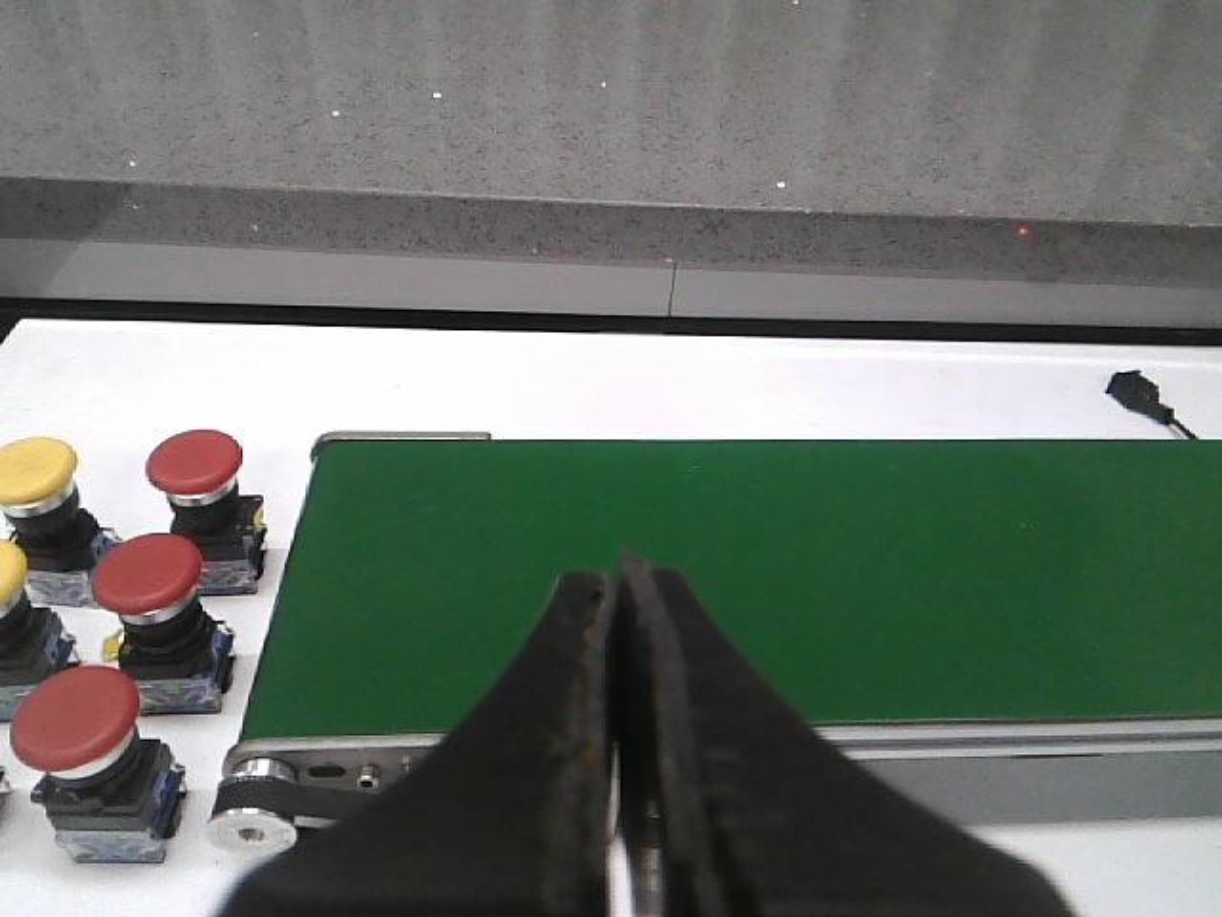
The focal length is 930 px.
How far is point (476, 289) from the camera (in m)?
0.61
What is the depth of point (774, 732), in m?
0.08
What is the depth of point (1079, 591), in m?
0.38
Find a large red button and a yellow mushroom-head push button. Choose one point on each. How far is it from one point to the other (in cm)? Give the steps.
Large red button: at (197, 459), depth ≈ 40.3 cm
Yellow mushroom-head push button: at (62, 539), depth ≈ 41.0 cm
Gap in the image plane ≈ 7.1 cm
Depth gap = 41.0 − 40.3 = 0.7 cm
Straight-line distance = √(gap in the image plane² + depth gap²) = √(7.1² + 0.7²) = 7.1 cm
